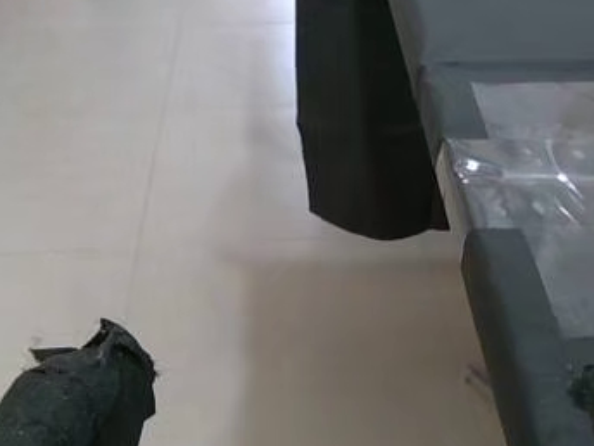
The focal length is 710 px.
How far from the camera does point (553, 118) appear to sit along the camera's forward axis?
31.7cm

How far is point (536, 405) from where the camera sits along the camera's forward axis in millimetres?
189

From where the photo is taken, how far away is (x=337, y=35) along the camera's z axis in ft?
2.80

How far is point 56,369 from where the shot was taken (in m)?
0.08

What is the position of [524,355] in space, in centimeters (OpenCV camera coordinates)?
(6.8, 4.0, 20.5)

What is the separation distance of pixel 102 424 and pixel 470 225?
202mm

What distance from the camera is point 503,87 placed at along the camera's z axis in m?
0.34

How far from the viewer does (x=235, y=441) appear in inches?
37.79

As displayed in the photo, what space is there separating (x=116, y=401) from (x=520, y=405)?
0.14 meters

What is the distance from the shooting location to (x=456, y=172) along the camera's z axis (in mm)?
286

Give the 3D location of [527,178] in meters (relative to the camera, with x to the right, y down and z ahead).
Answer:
(0.093, -0.017, 0.281)

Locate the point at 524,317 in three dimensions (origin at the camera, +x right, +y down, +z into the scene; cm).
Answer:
(7.2, 3.0, 21.8)

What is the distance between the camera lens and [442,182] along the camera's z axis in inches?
11.69

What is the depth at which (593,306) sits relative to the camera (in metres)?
0.22

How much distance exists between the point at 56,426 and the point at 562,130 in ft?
0.93
